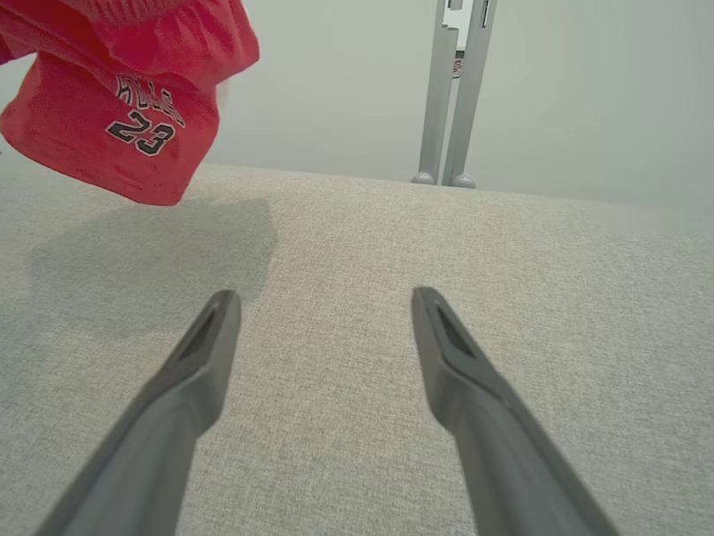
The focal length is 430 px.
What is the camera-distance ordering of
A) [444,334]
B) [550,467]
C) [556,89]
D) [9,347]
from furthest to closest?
[556,89] → [9,347] → [444,334] → [550,467]

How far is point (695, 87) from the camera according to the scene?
0.630 meters

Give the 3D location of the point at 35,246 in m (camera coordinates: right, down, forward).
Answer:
(-0.270, -0.018, 0.334)

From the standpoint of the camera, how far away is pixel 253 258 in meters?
0.326

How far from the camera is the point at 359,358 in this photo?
254 mm

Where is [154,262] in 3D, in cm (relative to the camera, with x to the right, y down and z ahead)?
(-15.6, -0.4, 31.9)

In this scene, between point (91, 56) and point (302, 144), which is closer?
point (91, 56)

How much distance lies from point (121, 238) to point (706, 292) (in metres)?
0.444

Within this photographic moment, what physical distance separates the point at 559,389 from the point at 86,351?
0.275 m

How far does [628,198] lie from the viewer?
0.740 metres

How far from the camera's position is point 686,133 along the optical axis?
2.189 feet

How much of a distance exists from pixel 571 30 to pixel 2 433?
0.761m

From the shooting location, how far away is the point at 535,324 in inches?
11.15

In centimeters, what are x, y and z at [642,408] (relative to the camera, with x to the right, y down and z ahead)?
(14.9, 7.4, 23.9)

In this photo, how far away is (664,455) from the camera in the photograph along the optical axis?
8.62 inches

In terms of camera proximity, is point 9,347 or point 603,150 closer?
point 9,347

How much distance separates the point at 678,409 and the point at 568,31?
0.569 m

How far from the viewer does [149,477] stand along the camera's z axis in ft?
0.200

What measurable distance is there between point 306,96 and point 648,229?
54.3 cm

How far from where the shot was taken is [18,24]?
0.190 meters

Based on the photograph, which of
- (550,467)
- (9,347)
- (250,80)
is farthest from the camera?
(250,80)

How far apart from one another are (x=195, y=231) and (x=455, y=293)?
21.6 centimetres

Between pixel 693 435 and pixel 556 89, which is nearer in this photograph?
pixel 693 435
